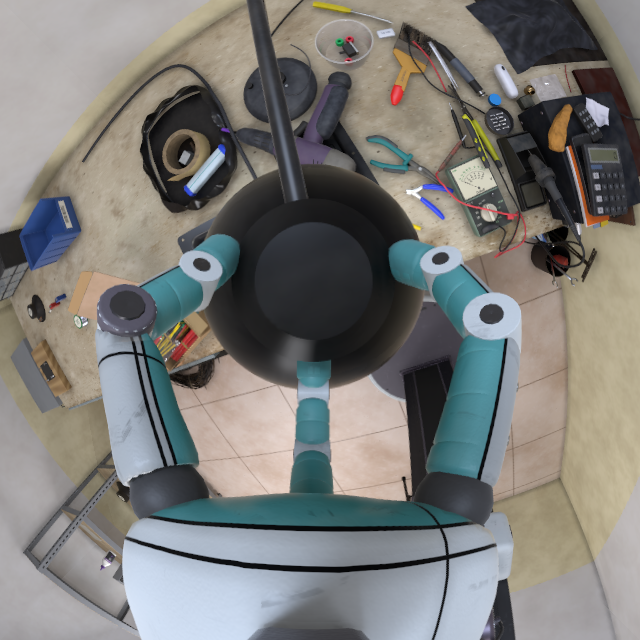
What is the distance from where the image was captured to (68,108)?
0.468 metres

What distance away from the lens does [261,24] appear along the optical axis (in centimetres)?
10.9

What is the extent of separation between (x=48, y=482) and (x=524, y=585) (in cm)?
318.9

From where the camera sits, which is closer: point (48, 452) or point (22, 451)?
point (22, 451)

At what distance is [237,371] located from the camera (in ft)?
5.637

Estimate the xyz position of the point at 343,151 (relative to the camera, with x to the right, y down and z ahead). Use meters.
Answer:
(0.049, -0.349, 0.562)

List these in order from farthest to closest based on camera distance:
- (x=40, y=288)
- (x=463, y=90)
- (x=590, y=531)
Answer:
(x=590, y=531) → (x=40, y=288) → (x=463, y=90)

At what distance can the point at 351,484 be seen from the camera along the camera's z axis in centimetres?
192.3

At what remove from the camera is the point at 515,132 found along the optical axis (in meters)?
0.472

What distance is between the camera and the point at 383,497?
1.931 m

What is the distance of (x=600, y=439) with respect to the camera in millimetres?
999

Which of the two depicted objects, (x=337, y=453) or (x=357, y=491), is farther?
(x=357, y=491)

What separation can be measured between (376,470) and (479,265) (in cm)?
142.3

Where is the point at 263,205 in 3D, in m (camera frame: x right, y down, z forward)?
(-0.029, -0.058, 0.145)

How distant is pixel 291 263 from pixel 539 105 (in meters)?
0.620

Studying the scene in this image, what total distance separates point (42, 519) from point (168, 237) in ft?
6.961

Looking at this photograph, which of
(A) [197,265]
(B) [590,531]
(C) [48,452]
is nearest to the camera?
(A) [197,265]

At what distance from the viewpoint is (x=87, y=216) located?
0.729m

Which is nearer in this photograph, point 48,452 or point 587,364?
point 587,364

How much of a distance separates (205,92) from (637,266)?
1.329 meters

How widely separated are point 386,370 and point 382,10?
1255 millimetres

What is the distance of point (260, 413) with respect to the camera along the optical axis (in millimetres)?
1808

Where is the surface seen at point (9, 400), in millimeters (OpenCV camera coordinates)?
(-2060, 534, 1206)
